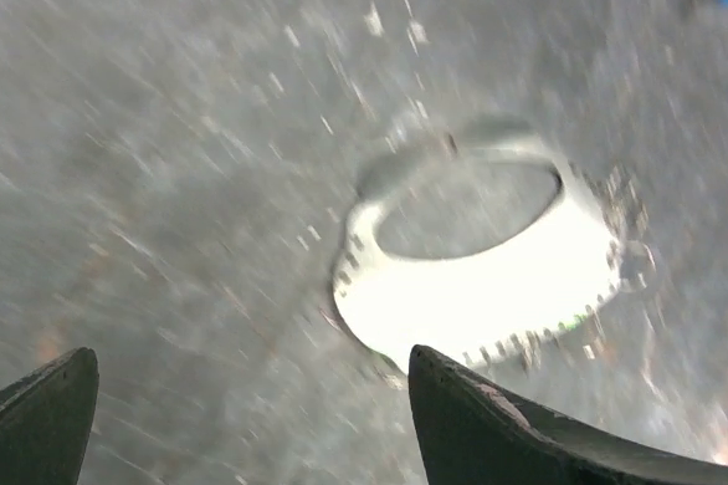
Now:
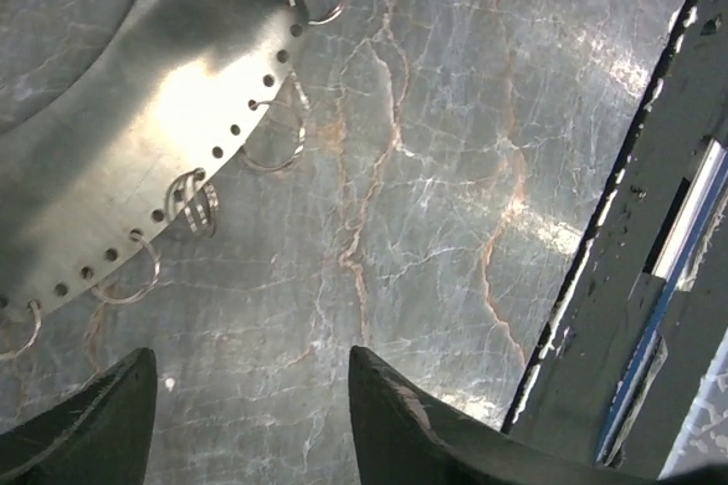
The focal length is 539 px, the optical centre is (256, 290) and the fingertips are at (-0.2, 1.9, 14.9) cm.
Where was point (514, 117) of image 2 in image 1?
out of view
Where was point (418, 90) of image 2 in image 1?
[667, 349]
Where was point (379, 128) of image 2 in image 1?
[637, 361]
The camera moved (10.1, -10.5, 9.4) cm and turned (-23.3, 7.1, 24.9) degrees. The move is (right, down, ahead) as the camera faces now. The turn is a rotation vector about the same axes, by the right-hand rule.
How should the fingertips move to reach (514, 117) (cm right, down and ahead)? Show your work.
Match in image 1: out of view, so can't triangulate
Estimated depth ≈ 21.7 cm
Right of the camera = (x − centre x) × depth ÷ focal length = (514 − 256) × 21.7 ÷ 539 = 10.4 cm
Down from the camera = (y − centre y) × depth ÷ focal length = (117 − 290) × 21.7 ÷ 539 = -7.0 cm
From the fingertips = (right, down, depth) − fingertips = (10.4, -7.0, 21.7) − (-0.2, 1.9, 14.9) = (10.6, -8.9, 6.8) cm
Between the fingers? no
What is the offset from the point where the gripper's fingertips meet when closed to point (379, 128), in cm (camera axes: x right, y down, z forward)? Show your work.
Match in image 1: (637, 361)
Lens distortion: small
Without the rotation = (637, 361) rotated by (23.3, -7.1, -24.9) degrees = (521, -12)
Disparity in x = 521 − 379 = 142 px
Pixels from centre = 521 − 256 = 265 px
Depth = (focal length × move right − pixels from centre × move ahead) ÷ disparity = (539 × 10.1 − 265 × 9.4) ÷ 142 = (5443.9 − 2491) ÷ 142 = 2952.9 ÷ 142 = 20.8 cm
Right of the camera = (x − centre x) × depth ÷ focal length = (379 − 256) × 20.8 ÷ 539 = 4.7 cm
Down from the camera = (y − centre y) × depth ÷ focal length = (128 − 290) × 20.8 ÷ 539 = -6.3 cm
From the fingertips = (right, down, depth) − fingertips = (4.7, -6.3, 20.8) − (-0.2, 1.9, 14.9) = (4.9, -8.2, 5.9) cm
Between the fingers? no
